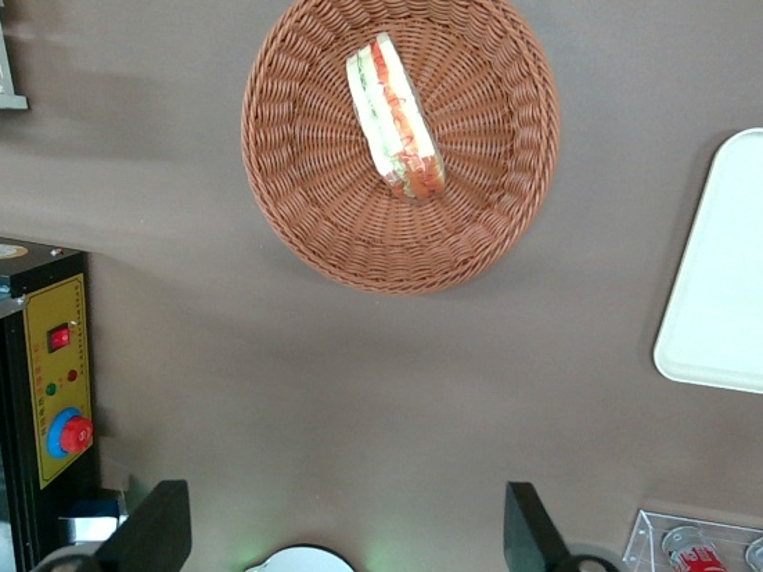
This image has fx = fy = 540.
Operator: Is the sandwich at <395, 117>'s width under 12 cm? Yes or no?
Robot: yes
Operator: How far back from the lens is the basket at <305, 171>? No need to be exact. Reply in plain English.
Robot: From the viewpoint of this photo, the basket at <305, 171> is 55 cm away.
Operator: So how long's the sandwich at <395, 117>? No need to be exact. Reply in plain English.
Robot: Along its longest axis, the sandwich at <395, 117> measures 14 cm.
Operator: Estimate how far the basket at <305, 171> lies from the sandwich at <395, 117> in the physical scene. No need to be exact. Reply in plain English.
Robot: The straight-line distance between the sandwich at <395, 117> and the basket at <305, 171> is 15 cm.
